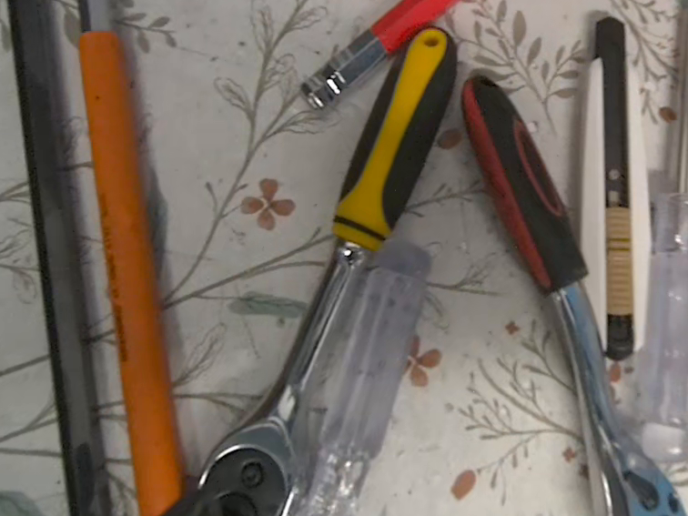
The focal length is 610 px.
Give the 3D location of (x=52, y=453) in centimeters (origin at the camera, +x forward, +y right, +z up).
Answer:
(20.0, -7.2, -4.6)

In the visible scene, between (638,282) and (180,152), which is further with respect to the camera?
(180,152)

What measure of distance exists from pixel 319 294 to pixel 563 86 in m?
0.099

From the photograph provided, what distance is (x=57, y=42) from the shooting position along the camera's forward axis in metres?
0.207

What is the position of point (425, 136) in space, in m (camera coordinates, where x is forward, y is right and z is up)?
(0.179, 0.025, 0.033)

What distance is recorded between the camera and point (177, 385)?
0.648ft

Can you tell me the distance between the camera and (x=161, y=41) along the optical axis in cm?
20.5

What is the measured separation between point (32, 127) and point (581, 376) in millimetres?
168

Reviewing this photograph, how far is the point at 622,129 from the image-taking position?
17.7 cm

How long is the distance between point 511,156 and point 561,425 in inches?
3.07

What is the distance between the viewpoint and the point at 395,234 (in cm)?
19.2

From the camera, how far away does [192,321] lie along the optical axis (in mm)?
198

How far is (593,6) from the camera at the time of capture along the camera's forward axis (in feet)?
0.622

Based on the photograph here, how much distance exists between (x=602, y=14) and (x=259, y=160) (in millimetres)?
122

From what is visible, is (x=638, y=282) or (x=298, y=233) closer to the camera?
(x=638, y=282)

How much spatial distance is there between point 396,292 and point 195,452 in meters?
0.068

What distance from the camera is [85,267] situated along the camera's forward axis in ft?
0.660

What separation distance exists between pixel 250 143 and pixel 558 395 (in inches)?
4.66

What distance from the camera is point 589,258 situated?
0.178m

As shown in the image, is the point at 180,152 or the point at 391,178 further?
the point at 180,152

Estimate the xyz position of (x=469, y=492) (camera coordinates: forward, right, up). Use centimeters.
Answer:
(18.6, 3.8, -6.4)
